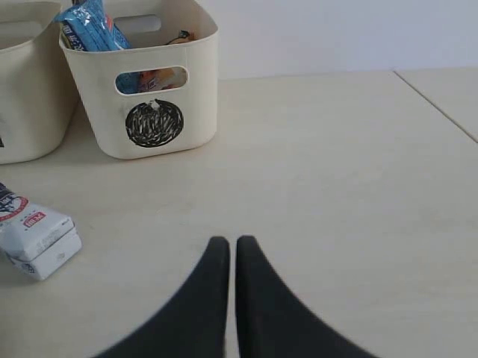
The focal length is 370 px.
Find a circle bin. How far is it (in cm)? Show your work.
Pixel: (191, 104)
Opposite edges: (76, 82), (217, 74)
Size in the image = √((217 - 76)² + (82 - 74)²) = 141 px
Real size ≈ 15.5 cm
Distance = focal length · real size / size in the image = 370 · 15.5 / 141 = 40.7 cm
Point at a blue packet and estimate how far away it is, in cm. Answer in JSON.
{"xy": [88, 30], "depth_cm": 41.7}
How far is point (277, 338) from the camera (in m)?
0.065
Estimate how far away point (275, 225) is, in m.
0.372
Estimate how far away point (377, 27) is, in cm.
63.1
